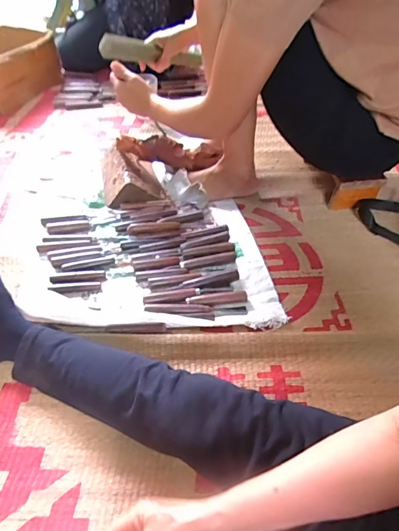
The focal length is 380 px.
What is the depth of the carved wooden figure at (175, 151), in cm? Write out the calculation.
Edges: (116, 141), (220, 158)
True size ≈ 25.5 cm
Apparent size = √((220 − 116)² + (158 − 141)²) = 105 px
Depth = focal length × true size ÷ apparent size = 380 × 25.5 ÷ 105 = 92.3 cm
